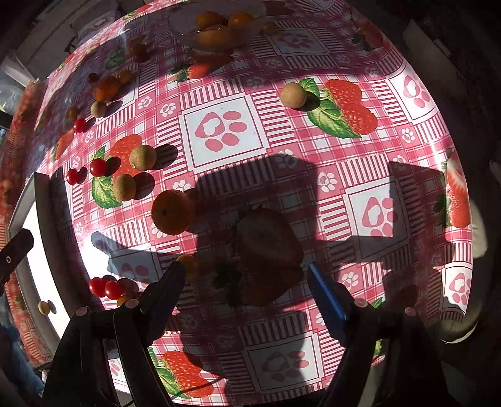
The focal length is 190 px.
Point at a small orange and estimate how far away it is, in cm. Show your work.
Pixel: (190, 262)
Edges: (184, 254), (196, 280)
Span in pixels = √((196 − 184)² + (280 − 254)²) = 29 px
Actual span ≈ 2.3 cm
Depth = focal length × actual span ÷ span in pixels = 190 × 2.3 ÷ 29 = 15.1 cm
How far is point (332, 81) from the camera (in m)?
0.163
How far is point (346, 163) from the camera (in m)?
0.158
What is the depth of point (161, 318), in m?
0.073
